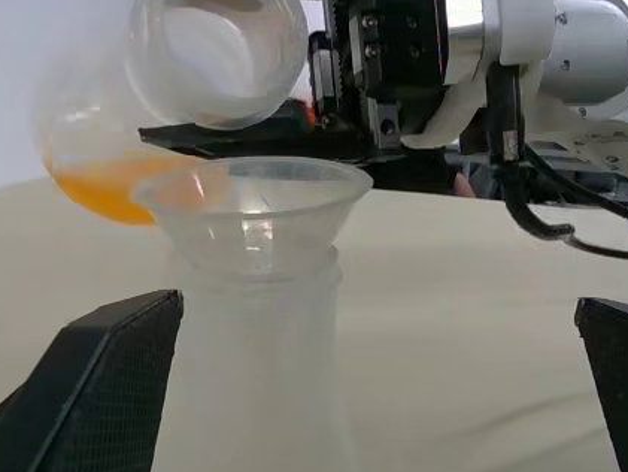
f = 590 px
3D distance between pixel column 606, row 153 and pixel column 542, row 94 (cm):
7
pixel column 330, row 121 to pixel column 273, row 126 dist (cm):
2
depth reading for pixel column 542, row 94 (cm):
21
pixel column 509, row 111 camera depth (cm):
19
